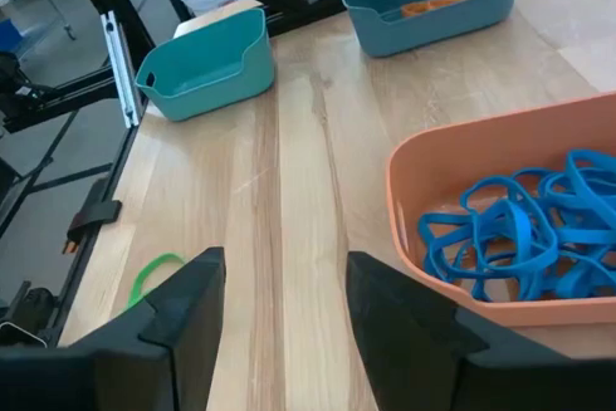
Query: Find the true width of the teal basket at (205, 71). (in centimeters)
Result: 14.3 cm
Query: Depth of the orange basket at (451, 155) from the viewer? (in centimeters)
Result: 23.7 cm
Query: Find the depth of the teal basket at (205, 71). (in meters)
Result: 0.514 m
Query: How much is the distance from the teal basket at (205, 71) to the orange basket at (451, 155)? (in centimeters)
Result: 35.3 cm
